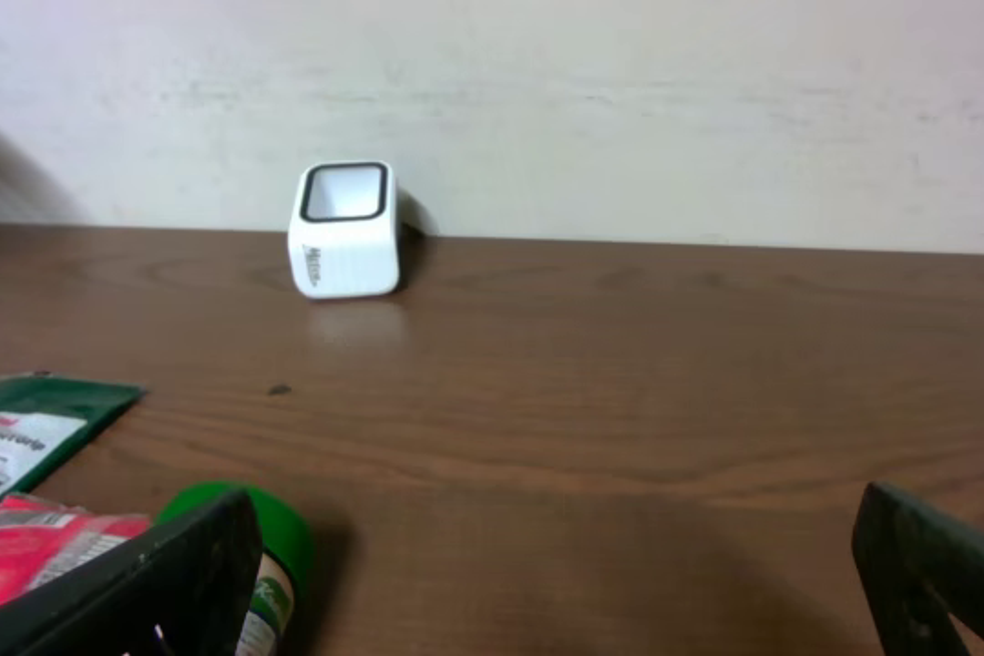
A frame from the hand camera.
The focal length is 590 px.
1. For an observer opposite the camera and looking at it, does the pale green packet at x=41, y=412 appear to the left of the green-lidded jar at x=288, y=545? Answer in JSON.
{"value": "no"}
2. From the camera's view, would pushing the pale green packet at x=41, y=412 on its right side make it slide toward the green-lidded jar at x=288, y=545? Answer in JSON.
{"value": "no"}
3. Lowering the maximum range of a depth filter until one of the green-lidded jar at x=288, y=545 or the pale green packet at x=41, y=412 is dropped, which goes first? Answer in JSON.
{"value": "the pale green packet"}
